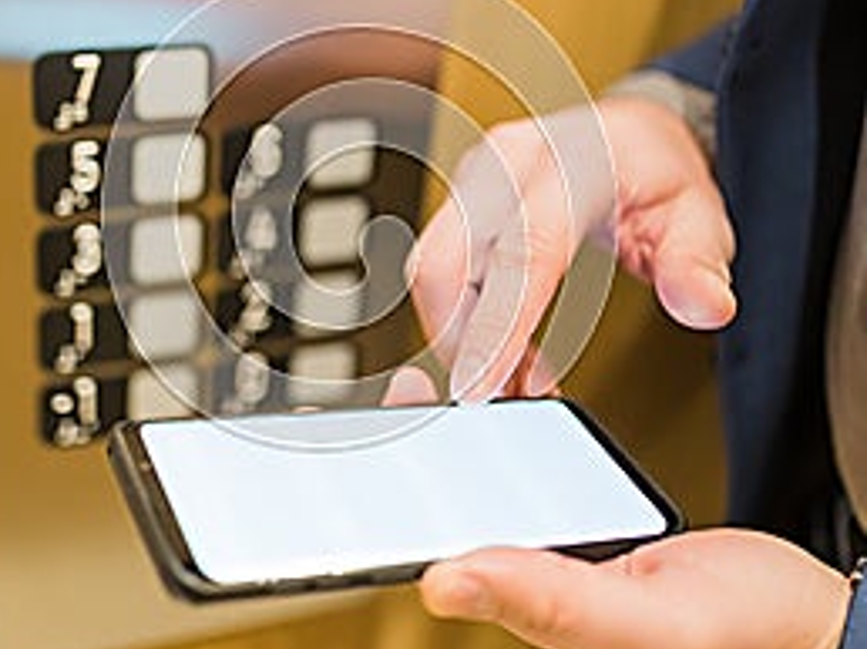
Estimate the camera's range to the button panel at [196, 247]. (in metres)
~0.842 metres

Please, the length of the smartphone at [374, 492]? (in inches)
~6.0 inches

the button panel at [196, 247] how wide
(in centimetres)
~14.5 centimetres

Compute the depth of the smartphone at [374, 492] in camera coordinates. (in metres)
~0.779 metres

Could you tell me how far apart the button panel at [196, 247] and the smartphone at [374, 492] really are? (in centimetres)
~11.0 centimetres

